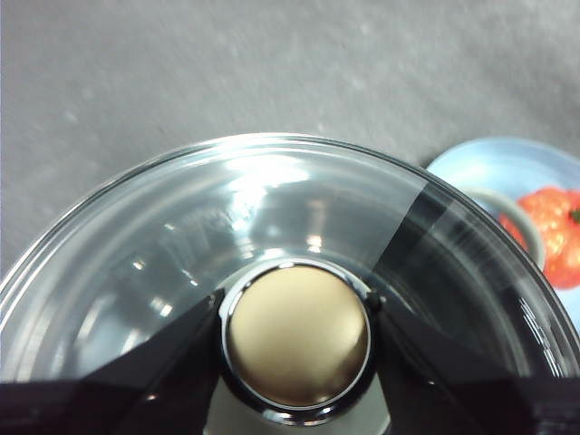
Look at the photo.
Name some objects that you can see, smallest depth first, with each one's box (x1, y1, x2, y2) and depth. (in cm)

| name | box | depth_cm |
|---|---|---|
| red tomato | [499, 187, 580, 289] | 31.0 |
| blue plate | [427, 137, 580, 332] | 38.8 |

